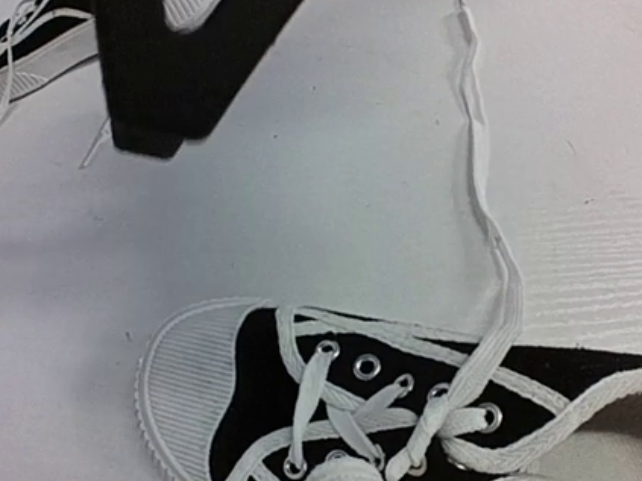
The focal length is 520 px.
Give me the depth of the spot at (583, 361). Use centimeters. -> 13.3
How far is the spot at (398, 257) away from the spot at (52, 325)? Use centimeters. -> 18.6
What's the camera-distance offset of the spot at (559, 32) beyond the spot at (52, 325)? Use centimeters. -> 4.0
Determine whether the spot at (478, 437) is positioned at a distance of less than 9.8 centimeters from the camera. -> no
Compare the spot at (492, 76) with the spot at (398, 257): which one is closer to the camera? -> spot at (398, 257)
What's the camera's distance to the spot at (155, 418)? Use centimeters. -> 17.7
What is the true 3D distance from the spot at (155, 418) to the spot at (492, 76)? Use centimeters. -> 25.1
How much distance lies between the spot at (478, 437) and the spot at (559, 32), point to point? Use centimeters. -> 27.2
